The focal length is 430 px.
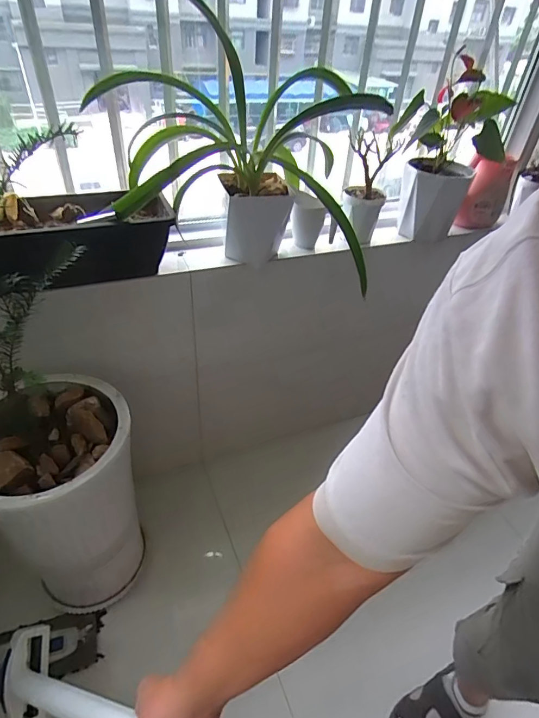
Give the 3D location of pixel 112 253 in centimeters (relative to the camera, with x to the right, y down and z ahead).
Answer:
(-29.2, -19.7, 79.3)

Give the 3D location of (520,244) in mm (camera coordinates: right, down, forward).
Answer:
(122, -56, 208)

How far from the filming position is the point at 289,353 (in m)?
1.287

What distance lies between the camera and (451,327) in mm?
231

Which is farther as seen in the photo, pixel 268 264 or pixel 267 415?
pixel 267 415

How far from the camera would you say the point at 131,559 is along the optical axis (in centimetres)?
104.7

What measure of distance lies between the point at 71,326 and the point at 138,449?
516 millimetres

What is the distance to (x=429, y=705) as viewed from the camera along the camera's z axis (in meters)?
0.908

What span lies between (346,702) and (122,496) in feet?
2.171

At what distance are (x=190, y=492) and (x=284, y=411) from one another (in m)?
0.413

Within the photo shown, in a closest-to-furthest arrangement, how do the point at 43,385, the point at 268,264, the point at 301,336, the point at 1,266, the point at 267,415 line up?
the point at 1,266, the point at 43,385, the point at 268,264, the point at 301,336, the point at 267,415

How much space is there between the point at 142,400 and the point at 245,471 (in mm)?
490

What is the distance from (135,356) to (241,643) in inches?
32.63

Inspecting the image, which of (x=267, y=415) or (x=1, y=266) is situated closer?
(x=1, y=266)

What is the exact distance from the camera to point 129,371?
112.5cm

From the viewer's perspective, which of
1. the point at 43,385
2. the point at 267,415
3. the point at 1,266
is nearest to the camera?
the point at 1,266

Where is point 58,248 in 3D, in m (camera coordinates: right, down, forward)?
(-0.351, -0.184, 0.707)

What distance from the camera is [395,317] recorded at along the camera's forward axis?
122.3 centimetres

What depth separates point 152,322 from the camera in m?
1.033

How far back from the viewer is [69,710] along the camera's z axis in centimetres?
56.4

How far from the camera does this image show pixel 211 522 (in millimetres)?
1409

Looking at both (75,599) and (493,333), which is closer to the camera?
(493,333)

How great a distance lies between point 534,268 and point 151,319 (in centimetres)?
91.9
